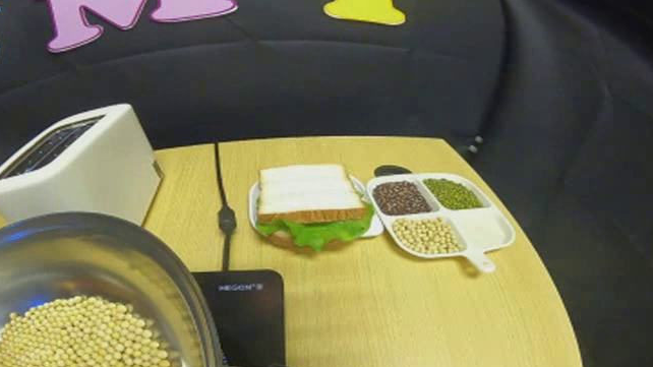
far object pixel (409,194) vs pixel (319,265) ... pixel (409,194)
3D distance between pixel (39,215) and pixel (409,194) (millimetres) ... 402
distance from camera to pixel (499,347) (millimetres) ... 212
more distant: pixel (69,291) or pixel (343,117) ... pixel (343,117)
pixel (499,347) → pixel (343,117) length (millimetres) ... 553
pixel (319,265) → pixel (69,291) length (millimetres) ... 215
